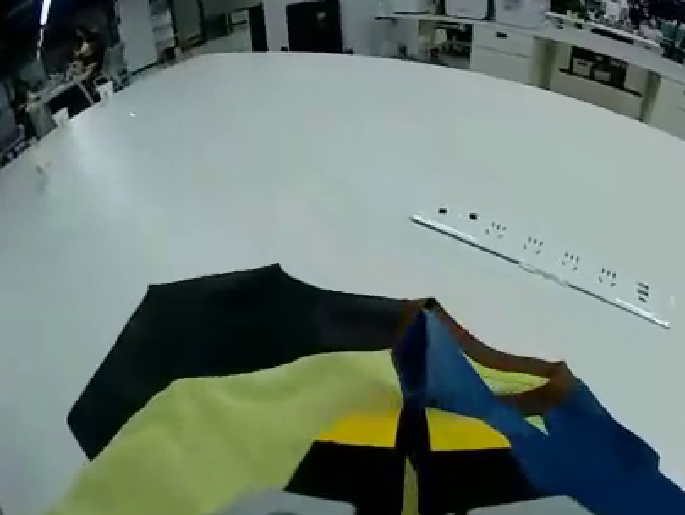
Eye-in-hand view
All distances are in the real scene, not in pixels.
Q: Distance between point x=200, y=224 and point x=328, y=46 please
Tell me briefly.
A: It's about 234.1 cm.
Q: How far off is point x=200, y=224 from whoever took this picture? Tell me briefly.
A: It's 40.7 cm away.
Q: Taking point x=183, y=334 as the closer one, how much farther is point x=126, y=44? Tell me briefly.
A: Around 412.1 cm, I think.
